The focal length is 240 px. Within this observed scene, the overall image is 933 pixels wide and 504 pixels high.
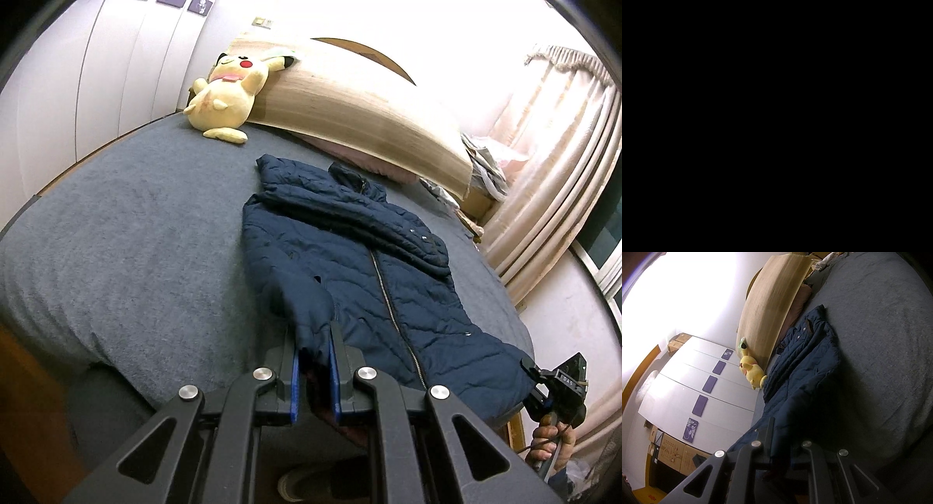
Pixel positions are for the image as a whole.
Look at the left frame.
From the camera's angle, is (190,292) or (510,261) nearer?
(190,292)

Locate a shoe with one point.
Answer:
(299, 485)

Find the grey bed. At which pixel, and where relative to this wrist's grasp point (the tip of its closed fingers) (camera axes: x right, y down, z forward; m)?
(136, 233), offset (-0.238, -0.079, 0.126)

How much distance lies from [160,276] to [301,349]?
22.5 cm

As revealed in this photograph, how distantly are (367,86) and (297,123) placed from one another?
0.999 feet

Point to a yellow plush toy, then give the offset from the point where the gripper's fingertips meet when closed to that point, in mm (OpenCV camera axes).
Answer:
(230, 98), offset (-213, -470, 344)

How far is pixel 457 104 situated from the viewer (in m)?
1.51

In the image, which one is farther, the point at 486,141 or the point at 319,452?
the point at 486,141

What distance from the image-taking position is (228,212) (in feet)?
1.19

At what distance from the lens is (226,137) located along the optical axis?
1.730 feet

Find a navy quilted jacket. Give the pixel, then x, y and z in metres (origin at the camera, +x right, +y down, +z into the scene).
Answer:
(350,248), at (0.066, -0.029, 0.407)

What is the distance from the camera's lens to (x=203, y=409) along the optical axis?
6.2cm

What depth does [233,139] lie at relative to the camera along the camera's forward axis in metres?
0.53

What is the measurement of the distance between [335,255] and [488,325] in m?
0.48

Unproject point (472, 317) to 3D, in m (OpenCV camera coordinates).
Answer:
(0.389, 0.127, 0.471)

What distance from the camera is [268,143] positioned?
653 millimetres

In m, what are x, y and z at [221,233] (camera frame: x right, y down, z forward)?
(-0.131, -0.046, 0.324)

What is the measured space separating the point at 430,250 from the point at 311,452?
0.47 meters

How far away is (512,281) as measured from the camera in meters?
1.12

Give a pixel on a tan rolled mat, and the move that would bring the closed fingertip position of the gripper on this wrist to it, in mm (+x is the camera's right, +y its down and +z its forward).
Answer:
(350, 98), offset (132, -615, 532)

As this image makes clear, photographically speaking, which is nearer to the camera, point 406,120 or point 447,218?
point 406,120

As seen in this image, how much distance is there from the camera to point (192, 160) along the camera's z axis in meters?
0.42
